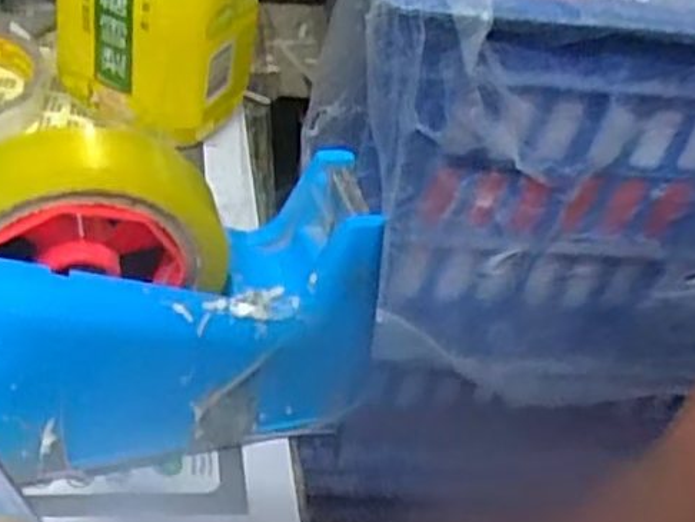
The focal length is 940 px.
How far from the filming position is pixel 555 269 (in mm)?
621

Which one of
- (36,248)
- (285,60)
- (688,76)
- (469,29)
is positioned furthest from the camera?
(285,60)

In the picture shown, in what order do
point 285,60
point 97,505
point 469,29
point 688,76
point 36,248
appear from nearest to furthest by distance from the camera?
point 36,248
point 97,505
point 469,29
point 688,76
point 285,60

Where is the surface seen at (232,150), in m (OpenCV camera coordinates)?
(-0.062, -0.060, 0.506)

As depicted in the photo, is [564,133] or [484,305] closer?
[564,133]

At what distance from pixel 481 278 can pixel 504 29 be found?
18.3cm

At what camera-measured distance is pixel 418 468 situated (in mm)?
768

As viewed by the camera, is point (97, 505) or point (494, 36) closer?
point (97, 505)

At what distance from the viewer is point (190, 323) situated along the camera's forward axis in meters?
0.325

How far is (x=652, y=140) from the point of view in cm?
56.1

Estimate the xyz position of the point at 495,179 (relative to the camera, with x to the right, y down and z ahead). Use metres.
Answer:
(0.084, -0.047, 0.560)

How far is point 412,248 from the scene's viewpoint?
590 mm

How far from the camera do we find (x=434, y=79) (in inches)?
19.42

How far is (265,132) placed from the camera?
0.541 meters

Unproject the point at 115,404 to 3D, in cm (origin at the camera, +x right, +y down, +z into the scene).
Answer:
(-8.4, 5.2, 33.4)

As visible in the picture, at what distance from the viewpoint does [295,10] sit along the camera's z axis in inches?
24.68

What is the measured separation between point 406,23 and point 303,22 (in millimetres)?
173

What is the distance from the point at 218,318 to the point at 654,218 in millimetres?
360

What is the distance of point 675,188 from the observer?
588mm

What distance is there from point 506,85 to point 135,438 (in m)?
0.278

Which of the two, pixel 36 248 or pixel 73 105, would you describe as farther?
pixel 73 105

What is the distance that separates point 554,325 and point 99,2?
14.82 inches

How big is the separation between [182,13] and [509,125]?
193 mm
